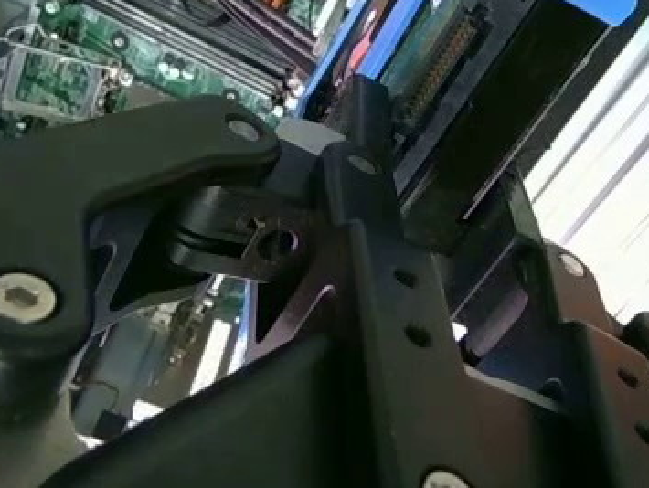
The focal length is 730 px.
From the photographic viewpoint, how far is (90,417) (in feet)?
1.390

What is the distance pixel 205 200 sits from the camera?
0.103 m

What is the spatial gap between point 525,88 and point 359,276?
0.059 meters

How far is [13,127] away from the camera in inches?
18.95

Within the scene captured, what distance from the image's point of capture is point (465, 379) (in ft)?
0.263

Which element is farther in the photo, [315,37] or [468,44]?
[315,37]

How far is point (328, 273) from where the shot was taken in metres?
0.096

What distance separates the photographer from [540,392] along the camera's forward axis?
10.3cm

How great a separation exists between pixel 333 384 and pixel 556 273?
0.054m

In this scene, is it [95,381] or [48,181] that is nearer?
[48,181]

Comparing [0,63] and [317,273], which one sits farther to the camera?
[0,63]

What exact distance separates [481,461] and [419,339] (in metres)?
0.017

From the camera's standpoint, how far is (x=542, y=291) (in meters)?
0.115

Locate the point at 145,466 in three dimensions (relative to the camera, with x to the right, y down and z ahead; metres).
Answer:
(-0.015, 0.019, 0.064)

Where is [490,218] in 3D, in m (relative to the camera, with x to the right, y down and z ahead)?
(0.032, -0.005, 0.136)

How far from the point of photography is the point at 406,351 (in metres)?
0.079

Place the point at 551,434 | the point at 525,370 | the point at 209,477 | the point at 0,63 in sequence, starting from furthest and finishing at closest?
the point at 0,63
the point at 525,370
the point at 551,434
the point at 209,477

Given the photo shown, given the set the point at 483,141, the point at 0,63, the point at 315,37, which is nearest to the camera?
the point at 483,141

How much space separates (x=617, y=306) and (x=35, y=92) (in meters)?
0.438

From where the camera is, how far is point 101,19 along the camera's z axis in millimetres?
433

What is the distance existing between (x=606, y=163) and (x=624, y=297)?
11.8cm

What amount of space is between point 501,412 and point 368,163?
0.044 m

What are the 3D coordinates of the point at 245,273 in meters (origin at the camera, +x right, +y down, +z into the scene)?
(-0.012, 0.004, 0.111)
